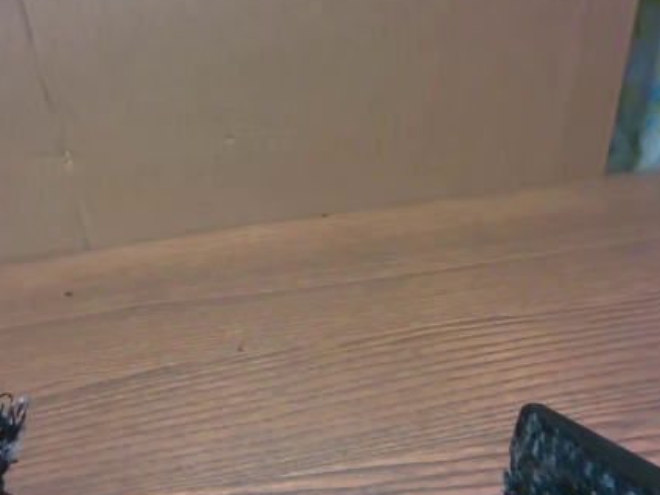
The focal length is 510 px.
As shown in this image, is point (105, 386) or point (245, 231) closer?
point (105, 386)

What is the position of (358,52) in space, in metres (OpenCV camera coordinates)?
(0.031, -0.220, 0.573)

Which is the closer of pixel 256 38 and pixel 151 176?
pixel 256 38

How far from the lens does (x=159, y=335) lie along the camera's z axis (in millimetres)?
434

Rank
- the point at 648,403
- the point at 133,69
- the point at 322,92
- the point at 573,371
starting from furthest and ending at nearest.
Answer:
1. the point at 322,92
2. the point at 133,69
3. the point at 573,371
4. the point at 648,403

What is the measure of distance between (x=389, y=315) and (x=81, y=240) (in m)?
0.401

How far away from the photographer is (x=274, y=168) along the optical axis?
0.611 meters

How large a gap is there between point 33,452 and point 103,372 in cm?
8.2

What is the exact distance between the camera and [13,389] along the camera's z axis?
0.376 metres

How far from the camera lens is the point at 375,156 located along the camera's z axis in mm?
628

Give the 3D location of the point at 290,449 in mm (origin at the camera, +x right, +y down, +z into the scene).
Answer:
(-26, 127, 319)

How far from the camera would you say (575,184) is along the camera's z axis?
67.5cm

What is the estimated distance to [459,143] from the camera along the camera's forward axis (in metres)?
0.642

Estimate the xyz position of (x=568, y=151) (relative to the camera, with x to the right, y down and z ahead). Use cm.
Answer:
(29.7, -12.1, 67.3)

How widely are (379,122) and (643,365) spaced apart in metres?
0.366

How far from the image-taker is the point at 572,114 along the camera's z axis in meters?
0.652

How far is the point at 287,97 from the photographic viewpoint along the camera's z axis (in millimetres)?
579

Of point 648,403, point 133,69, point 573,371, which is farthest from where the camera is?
point 133,69

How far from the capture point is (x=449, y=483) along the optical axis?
294mm

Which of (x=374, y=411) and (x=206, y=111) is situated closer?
(x=374, y=411)

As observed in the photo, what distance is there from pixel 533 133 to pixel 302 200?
29.5 cm

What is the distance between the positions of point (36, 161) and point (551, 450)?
61.6 cm

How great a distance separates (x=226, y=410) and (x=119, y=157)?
1.175 ft
